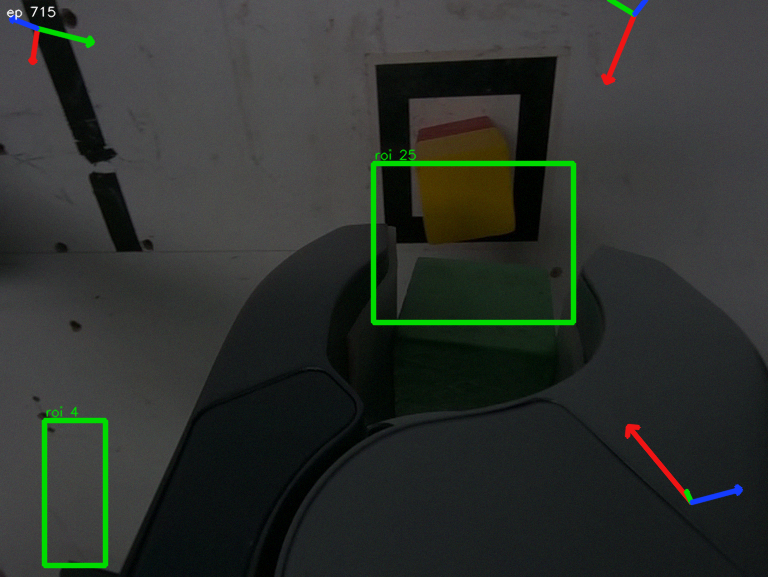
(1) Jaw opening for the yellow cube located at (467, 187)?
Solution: 1.7 inches.
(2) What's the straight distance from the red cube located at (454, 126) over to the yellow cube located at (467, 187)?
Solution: 1.9 inches.
